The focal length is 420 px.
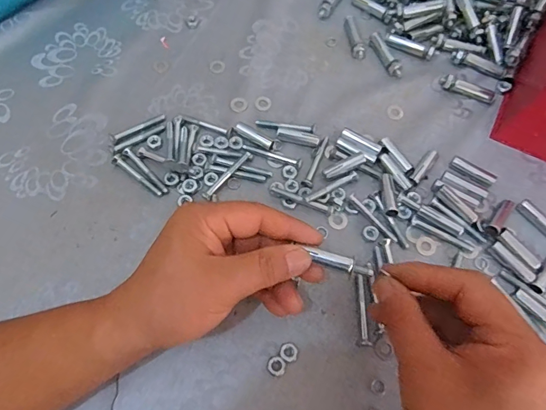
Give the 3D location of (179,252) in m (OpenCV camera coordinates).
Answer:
(-0.056, 0.028, 0.246)

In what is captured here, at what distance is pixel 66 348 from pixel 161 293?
6.9 centimetres

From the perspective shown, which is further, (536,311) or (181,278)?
(536,311)

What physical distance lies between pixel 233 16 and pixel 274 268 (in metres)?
0.313

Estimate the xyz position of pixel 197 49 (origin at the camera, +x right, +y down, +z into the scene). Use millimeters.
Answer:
(-80, -162, 431)

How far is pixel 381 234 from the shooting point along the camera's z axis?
362mm

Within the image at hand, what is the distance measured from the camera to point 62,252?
33.6 centimetres

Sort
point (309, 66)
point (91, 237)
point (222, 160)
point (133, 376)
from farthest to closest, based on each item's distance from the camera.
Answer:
point (309, 66) → point (222, 160) → point (91, 237) → point (133, 376)

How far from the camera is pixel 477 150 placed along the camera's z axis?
41.0cm

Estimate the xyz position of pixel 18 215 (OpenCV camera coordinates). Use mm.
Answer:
(-220, 9, 345)

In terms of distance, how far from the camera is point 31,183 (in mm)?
357

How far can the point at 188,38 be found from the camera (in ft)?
1.433

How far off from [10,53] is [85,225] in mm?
214

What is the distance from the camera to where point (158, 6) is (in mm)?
452

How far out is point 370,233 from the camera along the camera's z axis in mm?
365

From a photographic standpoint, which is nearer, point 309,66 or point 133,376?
point 133,376

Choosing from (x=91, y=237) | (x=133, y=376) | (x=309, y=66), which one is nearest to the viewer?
(x=133, y=376)

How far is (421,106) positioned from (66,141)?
13.50 inches

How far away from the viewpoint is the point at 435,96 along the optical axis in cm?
43.3

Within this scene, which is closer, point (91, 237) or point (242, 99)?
point (91, 237)

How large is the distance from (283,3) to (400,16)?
12.5 cm

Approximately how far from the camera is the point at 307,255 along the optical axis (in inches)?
10.69

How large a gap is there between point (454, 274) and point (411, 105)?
227 mm
